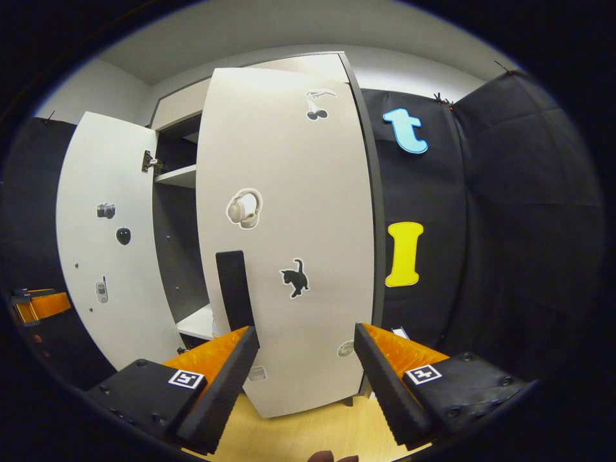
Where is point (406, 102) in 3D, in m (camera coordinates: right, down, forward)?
(0.551, -0.804, 0.830)

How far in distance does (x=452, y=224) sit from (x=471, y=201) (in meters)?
0.18

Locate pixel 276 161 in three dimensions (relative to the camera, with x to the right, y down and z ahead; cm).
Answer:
(-5.0, -13.1, 32.1)

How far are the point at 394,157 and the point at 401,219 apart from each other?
320mm

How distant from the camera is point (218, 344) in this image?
10.3 centimetres

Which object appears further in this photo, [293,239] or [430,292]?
[430,292]

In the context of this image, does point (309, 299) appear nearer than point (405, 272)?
Yes

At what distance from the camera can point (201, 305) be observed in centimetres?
56.8

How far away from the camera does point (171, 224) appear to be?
1.573 ft

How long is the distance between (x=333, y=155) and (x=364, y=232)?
15.4 cm

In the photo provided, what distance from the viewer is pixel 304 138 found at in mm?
320

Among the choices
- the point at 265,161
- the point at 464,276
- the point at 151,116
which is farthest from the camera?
the point at 464,276

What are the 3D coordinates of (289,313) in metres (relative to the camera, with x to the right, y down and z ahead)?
(-0.031, 0.163, 0.333)

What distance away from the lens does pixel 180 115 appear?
0.37m

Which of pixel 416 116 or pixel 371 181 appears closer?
pixel 371 181

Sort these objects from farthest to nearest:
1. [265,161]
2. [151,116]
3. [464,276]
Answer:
[464,276] → [151,116] → [265,161]

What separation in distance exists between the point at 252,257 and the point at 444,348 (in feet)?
3.98

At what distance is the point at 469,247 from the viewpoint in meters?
0.79

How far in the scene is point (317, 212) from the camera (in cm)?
32.7

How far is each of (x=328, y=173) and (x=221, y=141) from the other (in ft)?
0.66

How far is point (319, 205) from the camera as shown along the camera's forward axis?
0.33 m

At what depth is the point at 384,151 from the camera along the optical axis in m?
0.83

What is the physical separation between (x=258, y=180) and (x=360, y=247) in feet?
0.69
